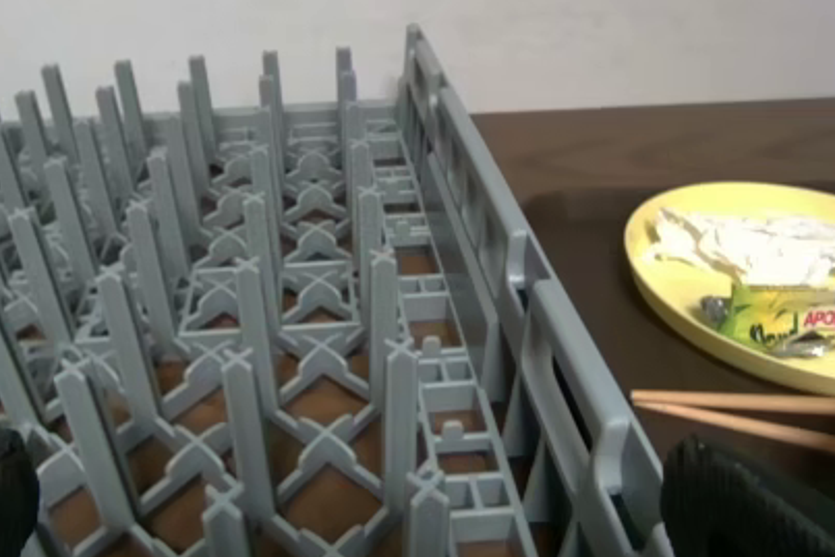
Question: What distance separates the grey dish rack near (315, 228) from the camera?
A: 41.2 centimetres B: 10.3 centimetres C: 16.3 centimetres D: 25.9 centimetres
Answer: A

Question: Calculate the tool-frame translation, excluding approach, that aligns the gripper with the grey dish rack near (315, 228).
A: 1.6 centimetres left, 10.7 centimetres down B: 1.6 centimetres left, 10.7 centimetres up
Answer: A

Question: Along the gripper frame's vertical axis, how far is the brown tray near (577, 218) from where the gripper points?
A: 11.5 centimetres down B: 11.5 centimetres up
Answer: A

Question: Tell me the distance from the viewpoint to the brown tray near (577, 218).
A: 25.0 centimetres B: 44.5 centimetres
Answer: B

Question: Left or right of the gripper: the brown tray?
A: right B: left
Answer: A

